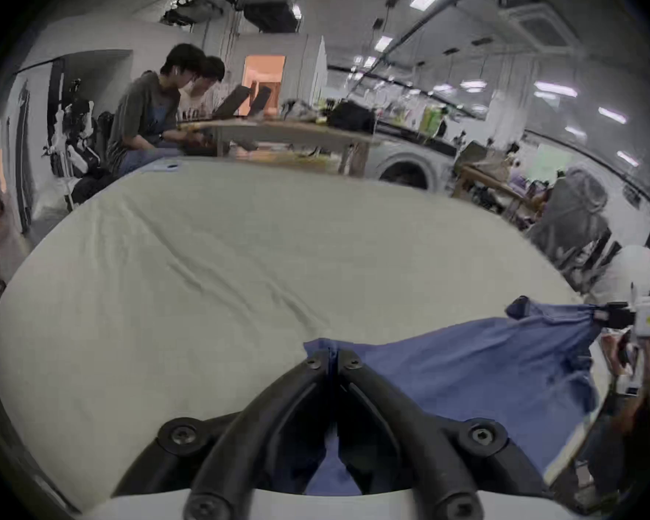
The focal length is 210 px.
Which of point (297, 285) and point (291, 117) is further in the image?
point (291, 117)

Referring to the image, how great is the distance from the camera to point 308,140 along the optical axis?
975 mm

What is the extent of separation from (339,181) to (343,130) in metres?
0.43

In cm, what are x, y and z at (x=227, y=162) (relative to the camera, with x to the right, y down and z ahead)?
(-41.3, -41.0, 76.7)

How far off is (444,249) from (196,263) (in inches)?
21.65

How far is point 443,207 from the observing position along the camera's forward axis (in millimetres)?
788

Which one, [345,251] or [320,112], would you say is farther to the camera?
[320,112]

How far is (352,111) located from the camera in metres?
0.92

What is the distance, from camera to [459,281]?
39.1cm

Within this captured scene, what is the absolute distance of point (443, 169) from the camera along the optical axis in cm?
112.4

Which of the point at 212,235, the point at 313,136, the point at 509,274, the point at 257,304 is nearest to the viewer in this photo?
the point at 257,304

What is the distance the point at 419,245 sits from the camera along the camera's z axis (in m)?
0.47

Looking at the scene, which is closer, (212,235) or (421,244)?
(212,235)

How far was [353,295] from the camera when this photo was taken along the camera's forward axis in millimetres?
313

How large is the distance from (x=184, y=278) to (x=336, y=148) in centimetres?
105.4

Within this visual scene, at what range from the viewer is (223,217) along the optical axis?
0.41 m

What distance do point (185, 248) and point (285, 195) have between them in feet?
1.07

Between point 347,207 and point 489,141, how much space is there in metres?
5.53

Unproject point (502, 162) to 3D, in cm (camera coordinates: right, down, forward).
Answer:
(127.7, -69.8, 103.8)

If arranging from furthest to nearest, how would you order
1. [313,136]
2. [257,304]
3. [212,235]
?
[313,136] → [212,235] → [257,304]

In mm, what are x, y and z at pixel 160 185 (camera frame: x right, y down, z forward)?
(-524, -234, 506)

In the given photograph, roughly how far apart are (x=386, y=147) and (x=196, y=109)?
1343 mm

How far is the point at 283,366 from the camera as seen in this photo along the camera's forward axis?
21.1 centimetres
